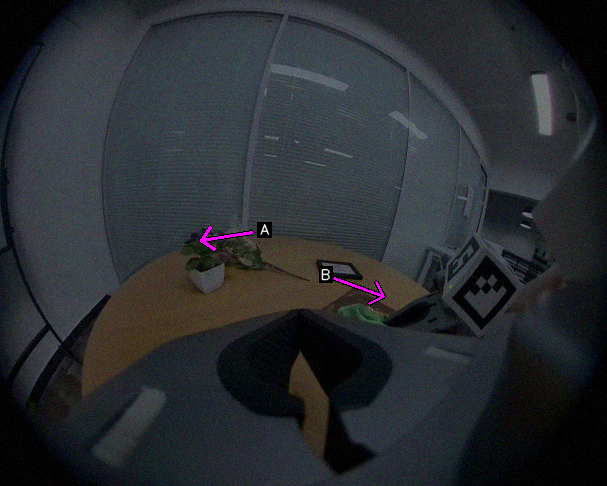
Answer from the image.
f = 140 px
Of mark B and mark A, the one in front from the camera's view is mark A.
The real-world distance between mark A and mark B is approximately 50.7 cm.
